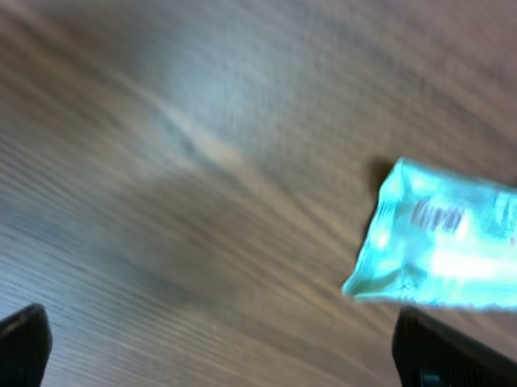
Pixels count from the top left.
What's the lateral misalignment of the green packet at (470,237) relative to the jaws in inches?
Answer:
right: 5.9
I'd like the distance from the camera to the green packet at (470,237). Give it in inches. Digits only.
Answer:
8.5
